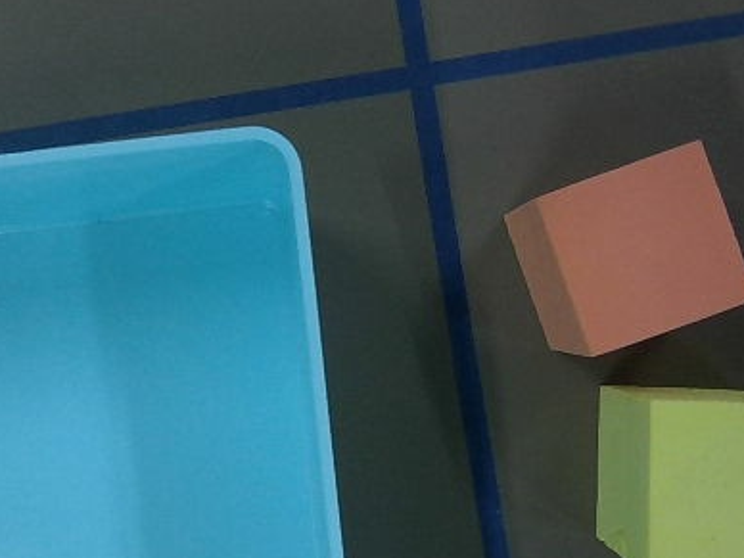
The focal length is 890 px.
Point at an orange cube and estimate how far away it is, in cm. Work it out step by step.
Location: (627, 252)
Endpoints: (601, 176), (657, 333)
Apparent size = sqrt((657 - 601)^2 + (333 - 176)^2) = 167 px
Actual size: about 5.9 cm
Distance from the camera = focal length * actual size / apparent size = 890 * 5.9 / 167 = 31.4 cm
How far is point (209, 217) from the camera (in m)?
0.38
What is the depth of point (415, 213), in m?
0.38
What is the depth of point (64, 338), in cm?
37.8
